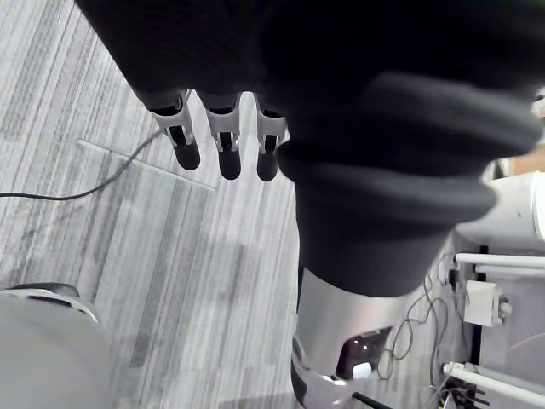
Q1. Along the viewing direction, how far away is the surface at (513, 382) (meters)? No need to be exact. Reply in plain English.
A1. The depth is 1.32 m.

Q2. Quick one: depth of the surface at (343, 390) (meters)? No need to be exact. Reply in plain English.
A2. Looks like 0.08 m.

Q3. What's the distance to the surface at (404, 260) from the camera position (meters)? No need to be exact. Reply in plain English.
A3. 0.07 m, roughly.

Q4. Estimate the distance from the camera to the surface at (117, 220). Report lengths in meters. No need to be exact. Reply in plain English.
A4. The camera is 0.55 m from the surface at (117, 220).

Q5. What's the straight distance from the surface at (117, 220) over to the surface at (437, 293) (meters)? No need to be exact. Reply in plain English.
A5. The distance is about 1.64 m.

